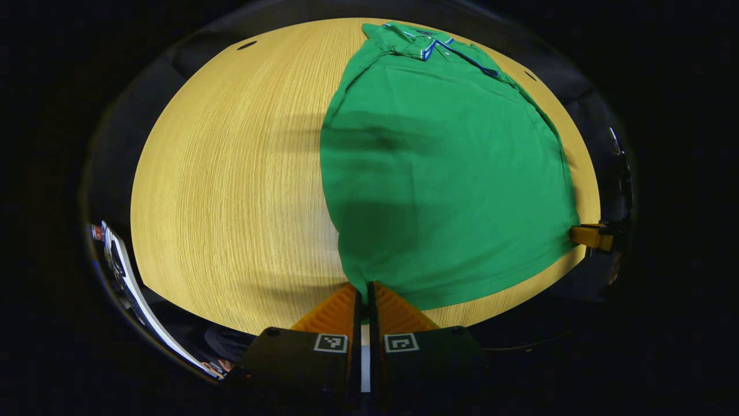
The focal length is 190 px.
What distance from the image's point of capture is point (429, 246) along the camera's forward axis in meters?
0.130

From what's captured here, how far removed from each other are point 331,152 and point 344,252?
3.33 inches

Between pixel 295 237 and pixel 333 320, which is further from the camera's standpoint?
pixel 295 237

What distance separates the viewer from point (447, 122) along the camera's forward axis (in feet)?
0.468

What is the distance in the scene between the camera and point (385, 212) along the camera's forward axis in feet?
0.430

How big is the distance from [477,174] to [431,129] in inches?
2.40

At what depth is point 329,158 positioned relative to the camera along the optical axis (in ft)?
0.429

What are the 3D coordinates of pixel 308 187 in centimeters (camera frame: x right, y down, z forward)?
(-4.3, -2.1, 12.9)

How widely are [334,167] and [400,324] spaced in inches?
4.88

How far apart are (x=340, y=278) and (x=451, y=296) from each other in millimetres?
93

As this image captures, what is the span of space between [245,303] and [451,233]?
18.5 cm

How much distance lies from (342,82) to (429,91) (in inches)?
3.52

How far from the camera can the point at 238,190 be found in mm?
124

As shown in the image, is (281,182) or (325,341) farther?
(281,182)

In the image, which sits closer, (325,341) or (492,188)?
(325,341)

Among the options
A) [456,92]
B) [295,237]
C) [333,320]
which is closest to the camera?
[333,320]

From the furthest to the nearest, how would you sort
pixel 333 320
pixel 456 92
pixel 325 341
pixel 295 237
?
pixel 456 92 > pixel 295 237 > pixel 333 320 > pixel 325 341

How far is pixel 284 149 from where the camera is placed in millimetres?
130

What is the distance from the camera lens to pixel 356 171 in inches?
5.18

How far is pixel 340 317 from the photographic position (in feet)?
0.296

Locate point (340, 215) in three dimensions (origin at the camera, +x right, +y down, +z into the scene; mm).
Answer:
(-19, 2, 129)

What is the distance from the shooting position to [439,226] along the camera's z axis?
0.133m

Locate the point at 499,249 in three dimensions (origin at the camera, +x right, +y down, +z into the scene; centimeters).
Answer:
(12.2, 3.9, 13.5)
